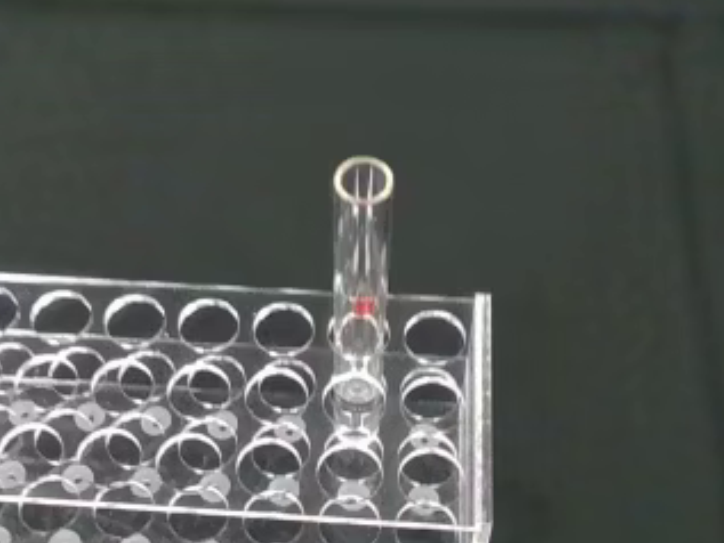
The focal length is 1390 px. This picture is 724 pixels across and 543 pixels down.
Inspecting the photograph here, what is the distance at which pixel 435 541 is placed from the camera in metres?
0.46

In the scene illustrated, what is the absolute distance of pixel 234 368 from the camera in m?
0.46

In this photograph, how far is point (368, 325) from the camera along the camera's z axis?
16.60 inches

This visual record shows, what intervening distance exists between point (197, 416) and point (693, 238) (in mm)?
215

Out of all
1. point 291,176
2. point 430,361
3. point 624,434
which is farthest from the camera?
point 291,176

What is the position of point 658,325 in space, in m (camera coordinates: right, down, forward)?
(0.111, 0.020, 0.531)

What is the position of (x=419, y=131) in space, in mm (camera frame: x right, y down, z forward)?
(24, -59, 586)

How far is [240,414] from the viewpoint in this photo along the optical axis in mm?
458

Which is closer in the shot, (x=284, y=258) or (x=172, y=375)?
(x=172, y=375)

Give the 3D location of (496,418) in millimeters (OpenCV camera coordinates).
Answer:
(48, 53, 506)

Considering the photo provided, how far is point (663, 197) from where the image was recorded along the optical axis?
0.57 metres

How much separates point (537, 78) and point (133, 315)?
0.23m

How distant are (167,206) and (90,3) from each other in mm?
127

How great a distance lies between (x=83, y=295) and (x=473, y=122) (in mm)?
206

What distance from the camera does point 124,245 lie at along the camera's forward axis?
54.7 centimetres

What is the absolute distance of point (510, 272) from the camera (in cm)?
54.4

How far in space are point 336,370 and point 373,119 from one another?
17.7cm

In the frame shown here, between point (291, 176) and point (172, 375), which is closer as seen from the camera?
point (172, 375)

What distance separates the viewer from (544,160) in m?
0.58

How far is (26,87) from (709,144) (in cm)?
28.9

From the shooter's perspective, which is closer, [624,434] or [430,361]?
[430,361]

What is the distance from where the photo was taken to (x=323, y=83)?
60.1cm

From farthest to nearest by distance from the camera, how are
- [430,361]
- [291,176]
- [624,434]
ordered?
1. [291,176]
2. [624,434]
3. [430,361]
